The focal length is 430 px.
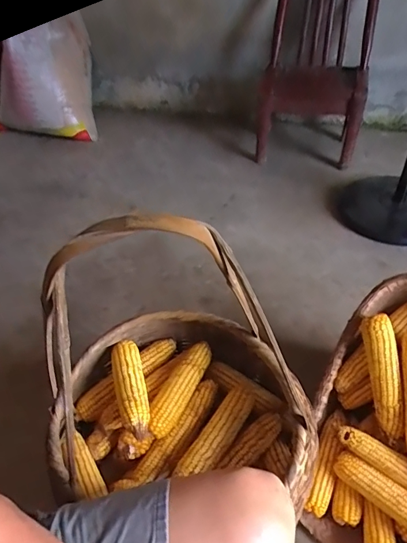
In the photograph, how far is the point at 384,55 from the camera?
4.862 ft

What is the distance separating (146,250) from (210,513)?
38.77 inches

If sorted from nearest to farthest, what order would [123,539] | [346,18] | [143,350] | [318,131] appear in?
[123,539], [143,350], [346,18], [318,131]

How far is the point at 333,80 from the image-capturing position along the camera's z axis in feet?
5.006

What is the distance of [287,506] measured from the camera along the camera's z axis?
36.9 centimetres

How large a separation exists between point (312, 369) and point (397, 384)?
39.1cm

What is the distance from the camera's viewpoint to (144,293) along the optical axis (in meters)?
1.227

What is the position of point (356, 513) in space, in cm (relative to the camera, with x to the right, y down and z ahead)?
(26.6, 42.1, 72.1)

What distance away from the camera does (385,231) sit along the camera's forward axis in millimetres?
1324

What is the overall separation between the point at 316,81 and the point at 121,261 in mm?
909

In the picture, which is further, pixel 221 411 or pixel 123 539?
pixel 221 411

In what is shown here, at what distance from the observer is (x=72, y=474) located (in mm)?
529

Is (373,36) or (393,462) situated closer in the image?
(393,462)

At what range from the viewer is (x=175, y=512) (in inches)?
13.81

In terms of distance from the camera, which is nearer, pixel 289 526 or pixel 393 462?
pixel 289 526

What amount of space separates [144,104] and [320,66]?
61.0cm

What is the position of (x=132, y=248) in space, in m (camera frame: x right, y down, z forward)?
(-0.210, -0.068, 1.272)

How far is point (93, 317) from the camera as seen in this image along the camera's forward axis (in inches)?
47.01

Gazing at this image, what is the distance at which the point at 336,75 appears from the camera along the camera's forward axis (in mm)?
1515

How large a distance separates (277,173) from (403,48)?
65.0cm

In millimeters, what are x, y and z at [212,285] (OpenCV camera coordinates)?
(24, 39, 1185)

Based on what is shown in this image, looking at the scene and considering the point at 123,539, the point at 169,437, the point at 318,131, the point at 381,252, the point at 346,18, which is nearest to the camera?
the point at 123,539

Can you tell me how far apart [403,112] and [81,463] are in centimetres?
164.8
